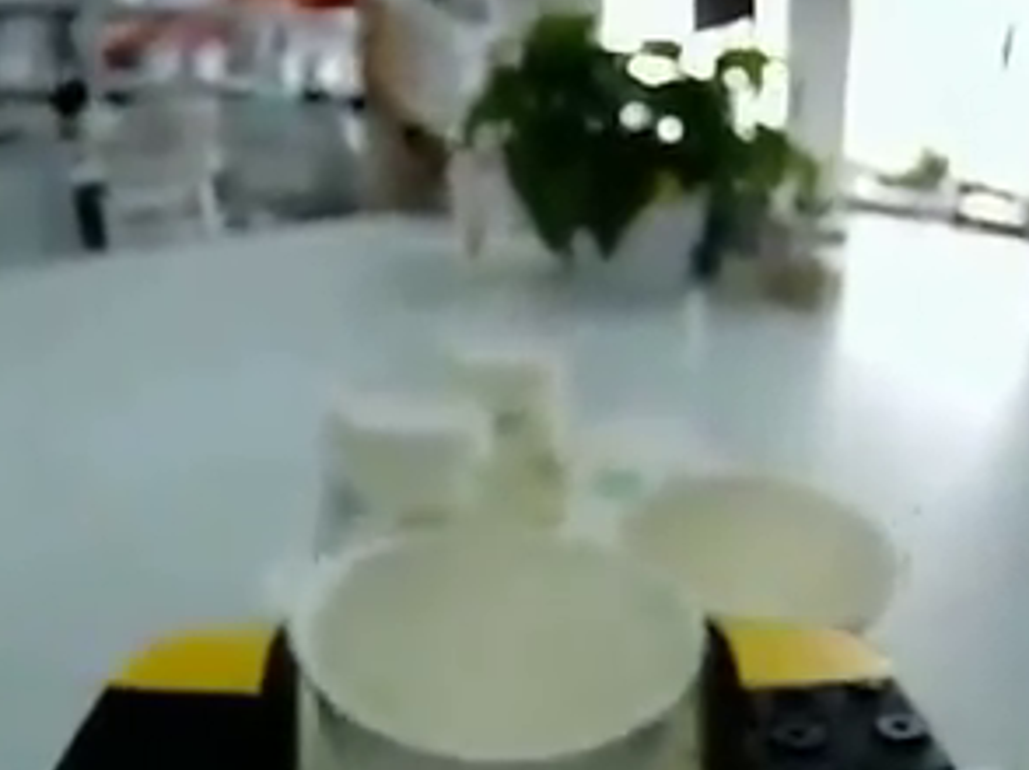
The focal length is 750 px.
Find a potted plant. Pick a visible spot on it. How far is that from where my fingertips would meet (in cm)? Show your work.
Where the fingertips would meet: pixel (462, 595), depth ~ 12.4 cm
Potted plant: pixel (631, 155), depth ~ 71.6 cm
Ahead = object depth - fingertip depth = 71.6 - 12.4 = 59.2 cm
Right of the fingertips ~ 15.4 cm
Down from the fingertips ~ -19.9 cm
Total distance = sqrt(ahead**2 + right**2 + down**2) = sqrt(59.2**2 + 15.4**2 + (-19.9)**2) = 64.3 cm
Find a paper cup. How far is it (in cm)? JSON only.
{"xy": [498, 673], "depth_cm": 10.2}
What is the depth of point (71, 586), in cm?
25.4
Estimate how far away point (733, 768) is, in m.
0.083
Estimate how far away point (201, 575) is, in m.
0.275
